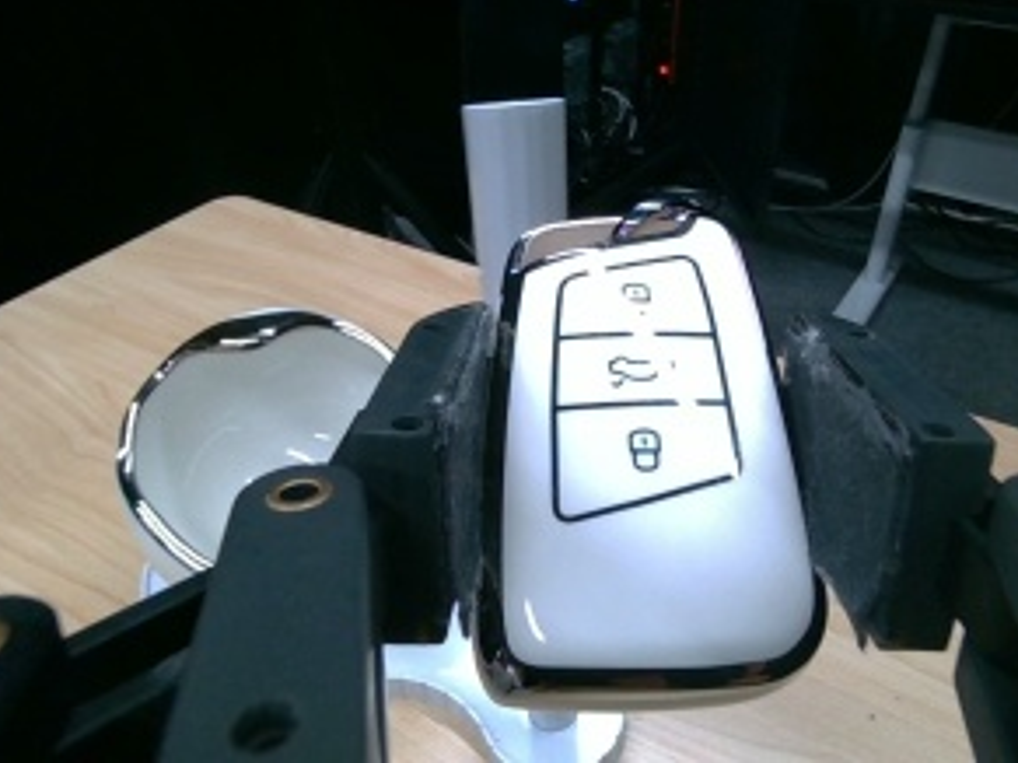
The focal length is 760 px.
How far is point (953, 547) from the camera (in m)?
0.07
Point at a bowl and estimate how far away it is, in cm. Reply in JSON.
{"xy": [246, 404], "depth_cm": 35.0}
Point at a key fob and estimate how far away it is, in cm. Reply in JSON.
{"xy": [652, 589], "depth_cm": 7.5}
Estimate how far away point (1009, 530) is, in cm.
6.4
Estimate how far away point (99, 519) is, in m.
0.40
